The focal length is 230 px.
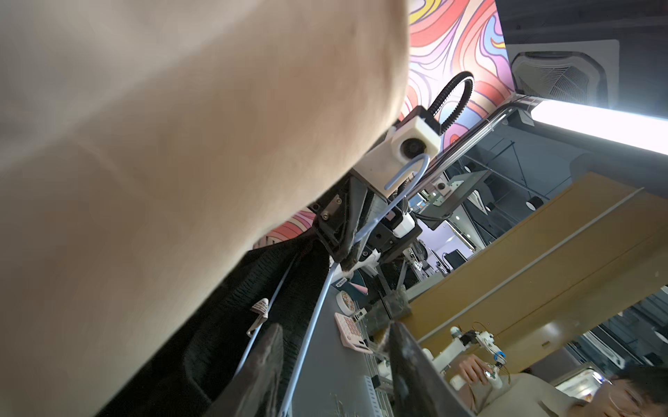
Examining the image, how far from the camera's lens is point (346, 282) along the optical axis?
98.0 cm

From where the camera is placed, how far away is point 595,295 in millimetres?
1769

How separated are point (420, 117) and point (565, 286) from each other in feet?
8.074

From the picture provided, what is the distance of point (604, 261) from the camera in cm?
175.3

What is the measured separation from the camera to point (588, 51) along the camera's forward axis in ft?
5.250

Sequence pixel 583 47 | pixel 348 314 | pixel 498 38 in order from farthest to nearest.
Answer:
pixel 583 47, pixel 348 314, pixel 498 38

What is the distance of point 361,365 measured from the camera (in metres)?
0.776

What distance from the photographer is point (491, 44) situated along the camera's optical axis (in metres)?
0.665

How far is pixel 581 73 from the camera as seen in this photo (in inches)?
67.79

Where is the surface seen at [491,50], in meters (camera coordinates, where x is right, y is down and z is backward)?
(0.451, -0.421, -0.674)

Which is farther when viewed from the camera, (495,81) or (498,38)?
(495,81)

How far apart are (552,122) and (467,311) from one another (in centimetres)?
200.4

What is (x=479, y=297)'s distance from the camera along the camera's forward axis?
2.146 metres

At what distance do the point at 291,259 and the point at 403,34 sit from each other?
0.778 ft

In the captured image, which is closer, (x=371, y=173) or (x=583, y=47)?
(x=371, y=173)

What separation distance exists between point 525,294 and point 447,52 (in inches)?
83.78

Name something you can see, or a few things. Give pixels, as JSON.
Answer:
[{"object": "hanger wire", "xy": [317, 310]}]

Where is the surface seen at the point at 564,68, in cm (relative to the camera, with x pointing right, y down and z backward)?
(177.6, -99.7, -180.1)
